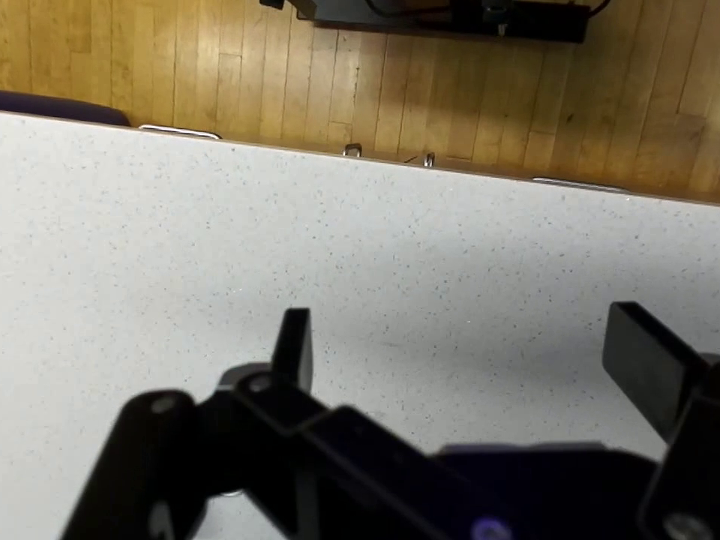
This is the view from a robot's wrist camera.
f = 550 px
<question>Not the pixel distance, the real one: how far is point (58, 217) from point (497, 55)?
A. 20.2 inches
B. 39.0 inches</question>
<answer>B</answer>
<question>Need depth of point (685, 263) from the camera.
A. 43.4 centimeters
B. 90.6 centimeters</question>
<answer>A</answer>
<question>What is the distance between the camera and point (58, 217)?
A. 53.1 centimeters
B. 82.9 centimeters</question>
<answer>A</answer>
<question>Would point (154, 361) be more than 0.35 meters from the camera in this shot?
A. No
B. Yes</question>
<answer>B</answer>
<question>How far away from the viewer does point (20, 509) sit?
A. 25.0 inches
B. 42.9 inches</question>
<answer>A</answer>
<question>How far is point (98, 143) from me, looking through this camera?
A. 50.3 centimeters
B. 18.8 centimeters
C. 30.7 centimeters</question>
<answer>A</answer>
